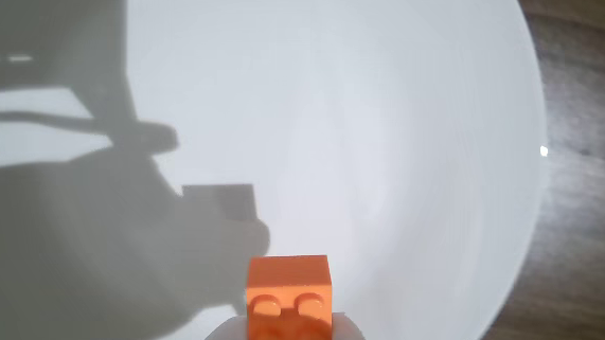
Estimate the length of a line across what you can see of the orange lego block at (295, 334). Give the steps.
Real size ≈ 1.9 cm
Endpoints: (248, 336), (330, 333)
Apparent size = √((330 − 248)² + (336 − 333)²) = 82 px
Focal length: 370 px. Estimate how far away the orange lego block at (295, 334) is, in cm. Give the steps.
Depth = focal length × real size / apparent size = 370 × 1.9 / 82 = 8.6 cm
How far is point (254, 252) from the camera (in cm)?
12.3
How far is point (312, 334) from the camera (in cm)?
8.4
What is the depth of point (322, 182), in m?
0.120
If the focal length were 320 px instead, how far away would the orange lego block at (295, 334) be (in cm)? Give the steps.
Depth = focal length × real size / apparent size = 320 × 1.9 / 82 = 7.4 cm
